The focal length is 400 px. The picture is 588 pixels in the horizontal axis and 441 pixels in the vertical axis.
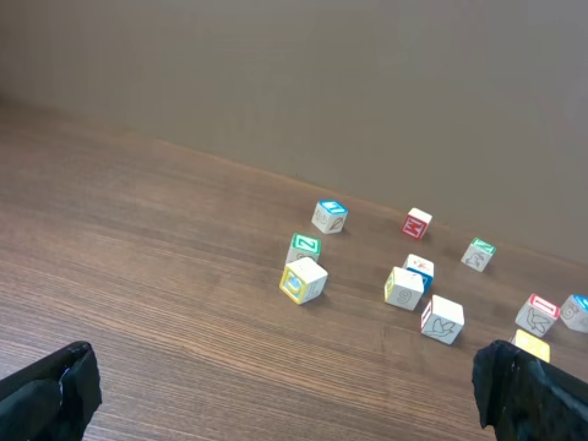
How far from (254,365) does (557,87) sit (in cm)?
52.6

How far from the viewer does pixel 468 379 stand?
349 millimetres

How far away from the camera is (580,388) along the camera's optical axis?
0.225 ft

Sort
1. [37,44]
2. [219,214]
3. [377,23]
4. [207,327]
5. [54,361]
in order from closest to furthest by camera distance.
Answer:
[54,361]
[207,327]
[219,214]
[377,23]
[37,44]

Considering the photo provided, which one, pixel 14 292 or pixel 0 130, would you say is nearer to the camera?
pixel 14 292

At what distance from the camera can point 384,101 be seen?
561mm

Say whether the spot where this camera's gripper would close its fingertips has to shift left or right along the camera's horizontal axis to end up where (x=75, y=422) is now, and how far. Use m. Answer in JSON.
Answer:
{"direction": "left", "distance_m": 0.047}

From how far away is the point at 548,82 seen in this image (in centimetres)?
52.3

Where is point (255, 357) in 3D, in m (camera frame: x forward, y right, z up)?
(0.310, -0.030, -0.107)

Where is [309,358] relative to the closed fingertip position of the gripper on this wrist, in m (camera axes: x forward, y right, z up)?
(0.228, 0.013, -0.078)

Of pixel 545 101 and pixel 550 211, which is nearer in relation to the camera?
pixel 545 101

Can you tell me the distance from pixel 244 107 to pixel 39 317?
0.40 m

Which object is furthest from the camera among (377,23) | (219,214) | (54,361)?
(377,23)

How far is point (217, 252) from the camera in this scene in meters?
0.41

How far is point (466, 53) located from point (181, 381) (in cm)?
51.3

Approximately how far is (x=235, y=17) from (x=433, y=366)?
1.608 feet

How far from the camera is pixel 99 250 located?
36.9cm

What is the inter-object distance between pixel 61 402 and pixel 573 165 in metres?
0.67

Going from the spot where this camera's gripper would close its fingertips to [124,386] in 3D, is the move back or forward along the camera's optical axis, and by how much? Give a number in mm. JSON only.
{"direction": "forward", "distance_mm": 166}

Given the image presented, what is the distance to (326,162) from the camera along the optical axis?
616mm

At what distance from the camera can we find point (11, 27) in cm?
58.3

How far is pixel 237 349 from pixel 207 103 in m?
0.41

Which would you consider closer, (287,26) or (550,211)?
(287,26)

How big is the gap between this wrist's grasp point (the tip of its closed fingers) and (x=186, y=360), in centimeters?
22.2

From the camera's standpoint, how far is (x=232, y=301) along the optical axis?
0.36 metres

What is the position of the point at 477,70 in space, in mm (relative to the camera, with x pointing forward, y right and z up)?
(527, 244, 200)

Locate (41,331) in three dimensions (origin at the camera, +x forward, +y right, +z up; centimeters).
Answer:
(28.0, -18.0, -7.9)
